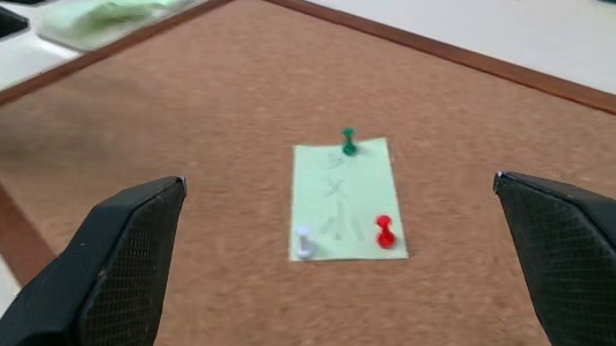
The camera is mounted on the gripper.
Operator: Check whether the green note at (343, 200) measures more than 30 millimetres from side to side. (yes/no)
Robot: yes
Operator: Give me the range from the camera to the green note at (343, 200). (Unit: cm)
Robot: 21.9
